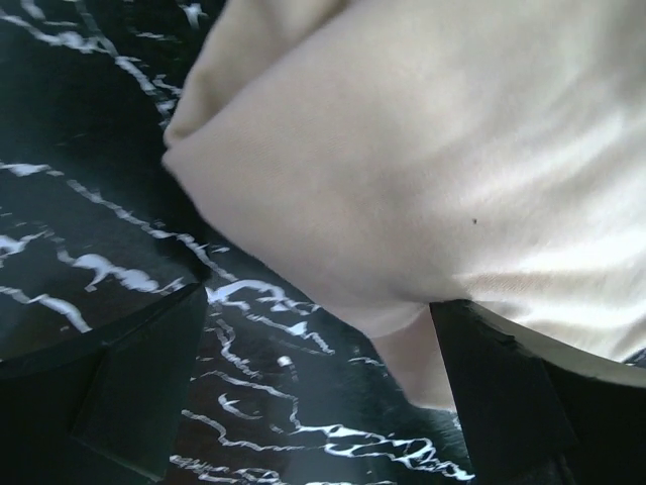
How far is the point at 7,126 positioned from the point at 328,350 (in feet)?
0.483

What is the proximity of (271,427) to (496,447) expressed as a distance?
0.144 meters

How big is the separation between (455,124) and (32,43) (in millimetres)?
116

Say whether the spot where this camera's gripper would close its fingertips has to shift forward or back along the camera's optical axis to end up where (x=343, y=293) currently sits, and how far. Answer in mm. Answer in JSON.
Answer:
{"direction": "back", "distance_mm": 27}

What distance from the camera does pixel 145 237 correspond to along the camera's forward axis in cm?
14.2

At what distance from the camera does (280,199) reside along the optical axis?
102 mm

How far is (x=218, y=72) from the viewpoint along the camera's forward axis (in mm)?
104

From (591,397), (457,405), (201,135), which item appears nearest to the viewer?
(591,397)

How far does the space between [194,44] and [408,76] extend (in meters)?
0.064

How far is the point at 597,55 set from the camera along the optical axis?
0.330 feet

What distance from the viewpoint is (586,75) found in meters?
0.102

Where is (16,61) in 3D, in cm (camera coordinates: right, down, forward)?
(-8.5, -5.1, 10.8)

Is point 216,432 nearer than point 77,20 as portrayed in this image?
No

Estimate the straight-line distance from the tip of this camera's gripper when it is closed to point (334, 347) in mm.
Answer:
48

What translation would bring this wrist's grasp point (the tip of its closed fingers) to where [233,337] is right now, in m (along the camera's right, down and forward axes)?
(-0.038, 0.021, 0.025)

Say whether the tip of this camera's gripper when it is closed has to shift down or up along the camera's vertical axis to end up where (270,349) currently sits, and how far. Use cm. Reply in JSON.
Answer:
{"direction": "down", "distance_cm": 2.8}

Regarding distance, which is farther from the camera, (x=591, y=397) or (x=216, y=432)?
(x=216, y=432)

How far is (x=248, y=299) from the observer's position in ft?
0.539

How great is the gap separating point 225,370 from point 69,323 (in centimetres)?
6.8

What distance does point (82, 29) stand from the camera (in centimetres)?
10.7

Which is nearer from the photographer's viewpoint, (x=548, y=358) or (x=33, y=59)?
(x=548, y=358)

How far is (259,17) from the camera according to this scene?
0.099 meters

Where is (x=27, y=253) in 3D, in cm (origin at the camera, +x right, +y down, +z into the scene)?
(-10.5, 0.2, 13.7)

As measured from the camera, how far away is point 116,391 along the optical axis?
0.084 meters

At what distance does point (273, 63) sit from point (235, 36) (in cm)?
1.2

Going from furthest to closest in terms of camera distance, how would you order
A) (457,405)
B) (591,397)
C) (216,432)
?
1. (216,432)
2. (457,405)
3. (591,397)

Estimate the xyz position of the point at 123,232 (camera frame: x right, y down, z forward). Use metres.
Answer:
(-0.072, -0.005, 0.140)
